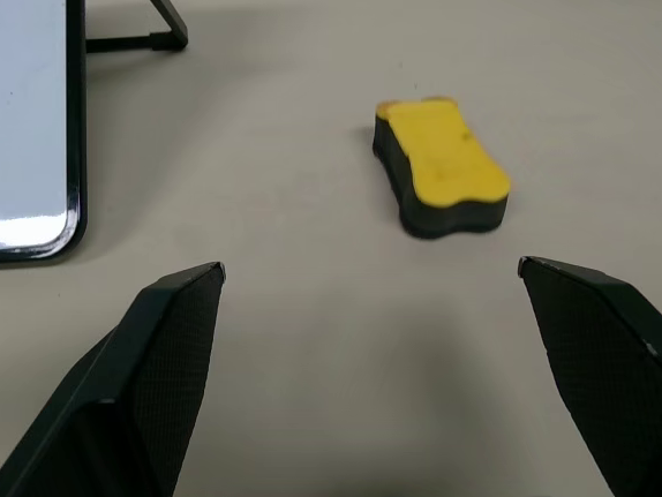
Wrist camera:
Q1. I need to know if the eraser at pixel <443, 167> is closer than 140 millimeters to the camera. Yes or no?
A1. No.

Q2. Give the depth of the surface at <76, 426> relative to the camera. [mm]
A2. 57 millimeters.

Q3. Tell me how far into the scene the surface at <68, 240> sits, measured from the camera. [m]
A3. 0.155 meters.

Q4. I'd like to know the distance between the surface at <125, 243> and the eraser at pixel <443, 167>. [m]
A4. 0.123 meters.

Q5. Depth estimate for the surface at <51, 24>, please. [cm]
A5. 16.2 centimeters.

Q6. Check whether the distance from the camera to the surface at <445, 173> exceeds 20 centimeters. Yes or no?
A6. No.

